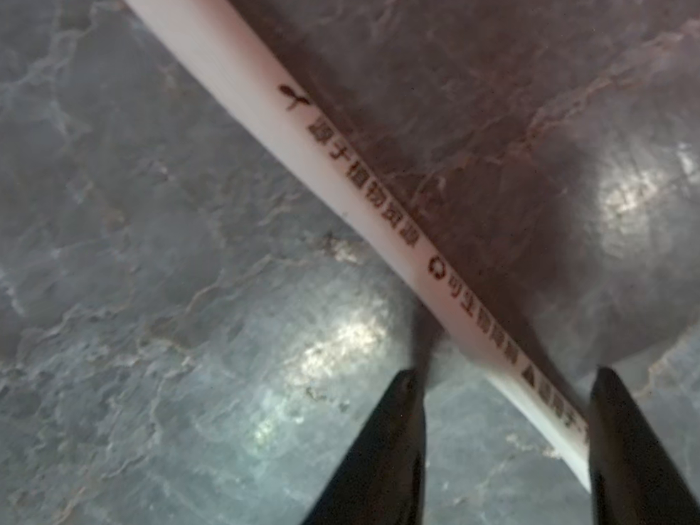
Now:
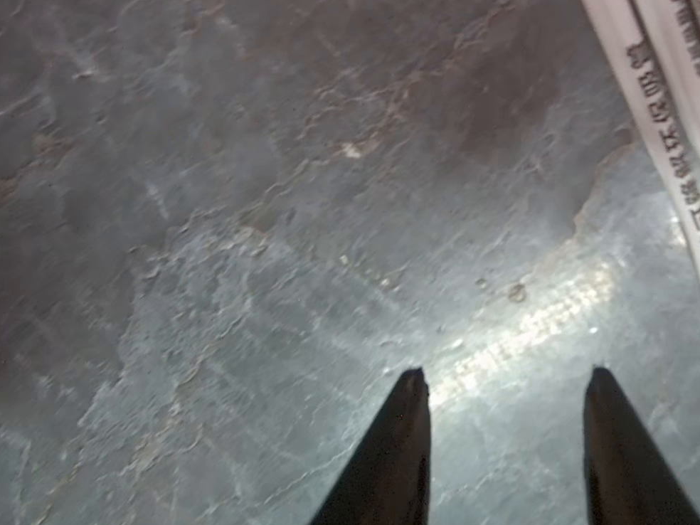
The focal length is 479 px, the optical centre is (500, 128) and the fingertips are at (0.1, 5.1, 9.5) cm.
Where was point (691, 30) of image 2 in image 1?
out of view
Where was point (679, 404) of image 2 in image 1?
out of view
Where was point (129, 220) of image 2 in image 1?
out of view
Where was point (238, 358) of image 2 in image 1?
[135, 504]
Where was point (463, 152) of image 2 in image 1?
[514, 272]
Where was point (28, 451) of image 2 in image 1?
out of view
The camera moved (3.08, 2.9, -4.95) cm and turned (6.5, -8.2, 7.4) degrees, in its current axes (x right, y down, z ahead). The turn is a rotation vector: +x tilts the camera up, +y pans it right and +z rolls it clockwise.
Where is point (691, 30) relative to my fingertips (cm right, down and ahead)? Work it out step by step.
Same point in image 1: out of view, so can't triangulate
Depth by eye ≈ 12.8 cm
Right of the camera ≈ 5.1 cm
Down from the camera ≈ -2.4 cm
Offset = (right, down, depth) - fingertips = (5.1, -2.4, 12.8) - (0.1, 5.1, 9.5) = (5.0, -7.5, 3.3) cm
Between the fingers? no
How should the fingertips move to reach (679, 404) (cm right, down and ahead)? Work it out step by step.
Same point in image 1: out of view, so can't triangulate
Depth by eye ≈ 14.8 cm
Right of the camera ≈ 5.6 cm
Down from the camera ≈ 8.0 cm
Offset = (right, down, depth) - fingertips = (5.6, 8.0, 14.8) - (0.1, 5.1, 9.5) = (5.5, 2.9, 5.3) cm
Between the fingers? no
